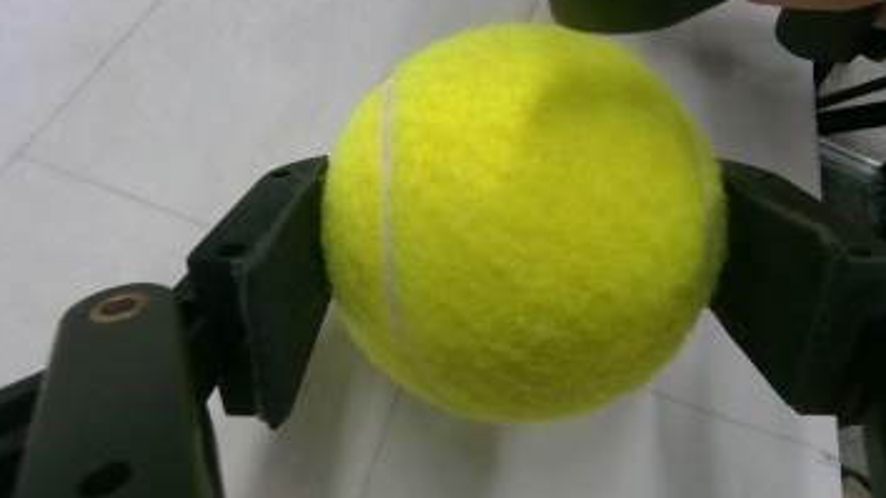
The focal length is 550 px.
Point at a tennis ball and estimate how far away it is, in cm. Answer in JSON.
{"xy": [521, 203], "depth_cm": 6.4}
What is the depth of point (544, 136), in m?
0.07
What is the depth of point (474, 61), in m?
0.07
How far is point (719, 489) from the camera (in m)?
0.12
